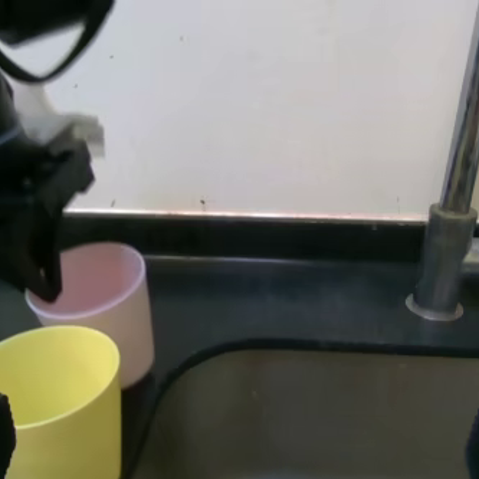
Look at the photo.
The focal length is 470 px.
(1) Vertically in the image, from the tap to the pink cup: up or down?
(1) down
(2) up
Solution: (1) down
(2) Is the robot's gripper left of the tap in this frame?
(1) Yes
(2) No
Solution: (1) Yes
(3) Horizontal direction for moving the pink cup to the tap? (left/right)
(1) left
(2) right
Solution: (2) right
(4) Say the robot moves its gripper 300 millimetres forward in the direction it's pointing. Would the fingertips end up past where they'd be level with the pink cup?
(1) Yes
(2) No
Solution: (1) Yes
